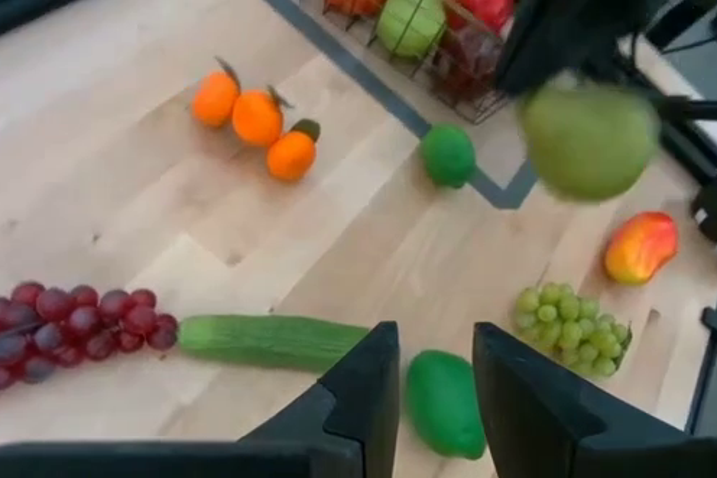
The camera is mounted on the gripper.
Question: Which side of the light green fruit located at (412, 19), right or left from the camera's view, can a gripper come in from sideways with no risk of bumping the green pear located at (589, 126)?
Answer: Left

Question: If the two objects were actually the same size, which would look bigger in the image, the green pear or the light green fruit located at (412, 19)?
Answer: The green pear

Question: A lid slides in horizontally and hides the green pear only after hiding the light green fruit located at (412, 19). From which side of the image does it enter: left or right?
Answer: Left

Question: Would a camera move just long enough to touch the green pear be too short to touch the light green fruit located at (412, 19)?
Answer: Yes

